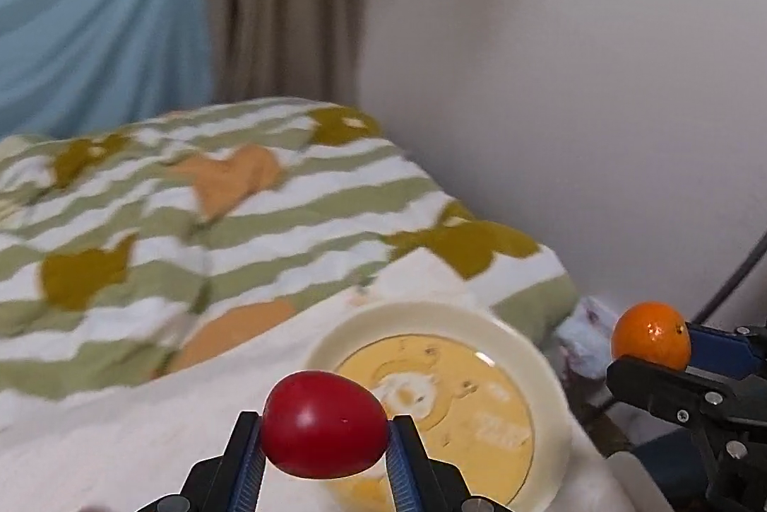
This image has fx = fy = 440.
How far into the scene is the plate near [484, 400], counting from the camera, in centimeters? The camera is 31.3cm from the plate near [484, 400].
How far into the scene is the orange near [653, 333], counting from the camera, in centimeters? The camera is 13.3cm from the orange near [653, 333].
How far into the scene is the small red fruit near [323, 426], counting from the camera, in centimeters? The camera is 10.4cm from the small red fruit near [323, 426].
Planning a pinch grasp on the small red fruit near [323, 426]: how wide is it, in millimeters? 33mm, roughly.
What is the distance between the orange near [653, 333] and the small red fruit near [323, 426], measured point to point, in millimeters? I'd say 132mm.
